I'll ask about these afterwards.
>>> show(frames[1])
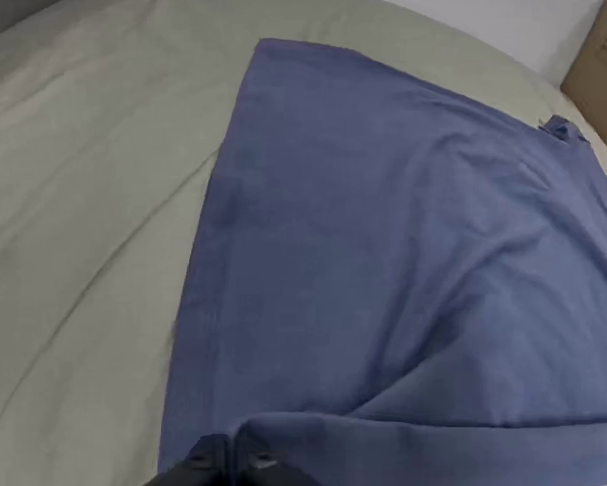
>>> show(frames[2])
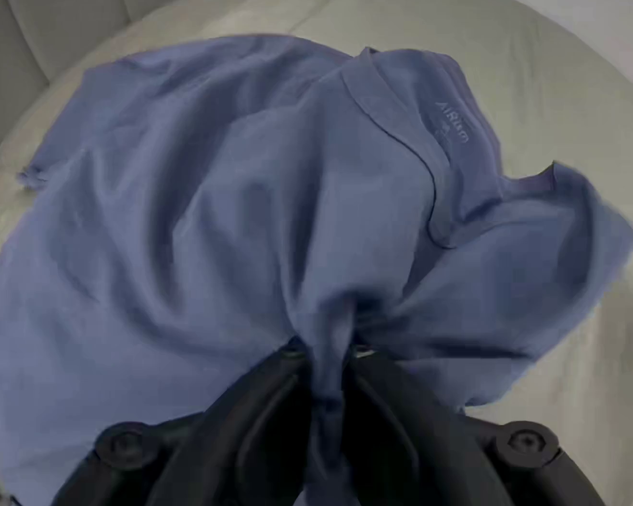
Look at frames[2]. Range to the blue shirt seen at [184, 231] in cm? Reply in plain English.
Roughly 13.0cm from the viewpoint.
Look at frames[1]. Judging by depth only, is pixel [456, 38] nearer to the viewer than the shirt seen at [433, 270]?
Nope.
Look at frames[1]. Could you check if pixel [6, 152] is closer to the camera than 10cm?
Nope.
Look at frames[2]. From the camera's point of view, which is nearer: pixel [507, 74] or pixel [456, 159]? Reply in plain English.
The closer one is pixel [456, 159].
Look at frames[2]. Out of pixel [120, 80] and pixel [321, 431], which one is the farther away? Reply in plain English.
Farther: pixel [120, 80]
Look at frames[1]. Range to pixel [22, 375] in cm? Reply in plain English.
Looks like 11.6cm.
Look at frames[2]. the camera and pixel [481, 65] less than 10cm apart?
Nope.
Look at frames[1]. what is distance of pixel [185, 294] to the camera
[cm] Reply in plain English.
The depth is 16.6cm.
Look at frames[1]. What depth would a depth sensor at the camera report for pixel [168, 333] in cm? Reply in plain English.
Roughly 15.1cm from the viewpoint.
